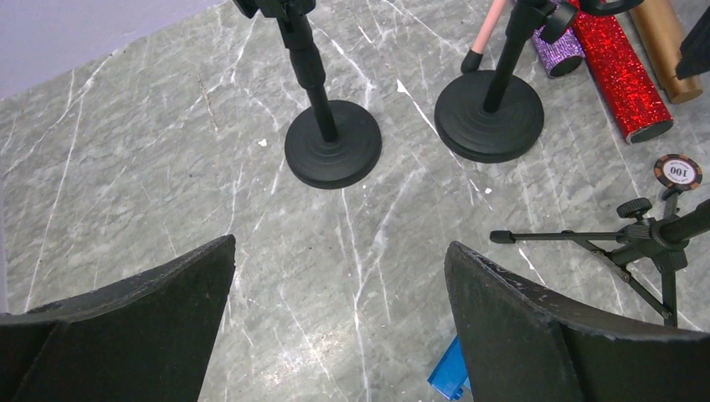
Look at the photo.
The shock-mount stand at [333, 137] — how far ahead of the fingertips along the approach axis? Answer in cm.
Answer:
22.2 cm.
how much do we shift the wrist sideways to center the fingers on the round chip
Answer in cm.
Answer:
32.2 cm right.
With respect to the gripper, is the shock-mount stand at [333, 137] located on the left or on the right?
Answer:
Left.
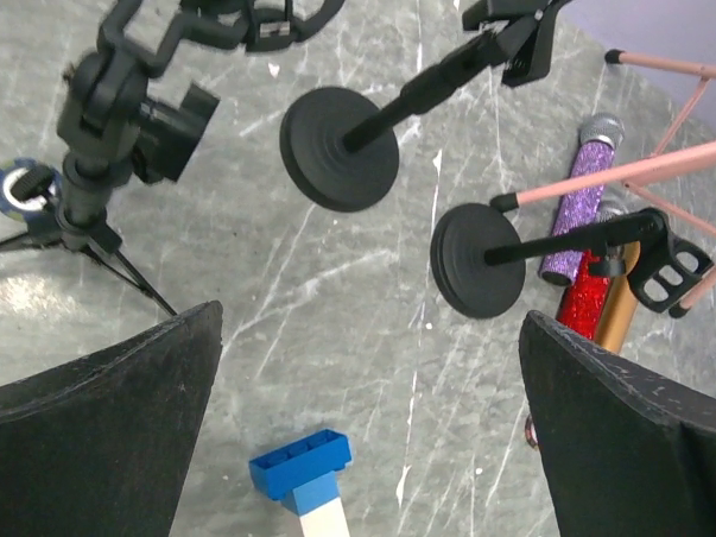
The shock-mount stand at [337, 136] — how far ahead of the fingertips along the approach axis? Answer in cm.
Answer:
26.7 cm.
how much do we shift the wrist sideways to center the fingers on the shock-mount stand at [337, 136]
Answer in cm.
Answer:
4.1 cm left.
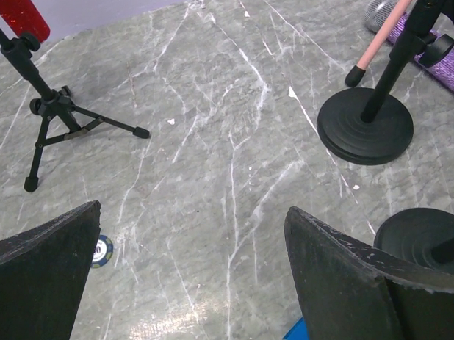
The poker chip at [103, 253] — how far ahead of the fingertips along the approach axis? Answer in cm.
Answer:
8.1 cm.
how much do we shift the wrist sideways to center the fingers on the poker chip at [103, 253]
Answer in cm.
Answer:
11.6 cm left.
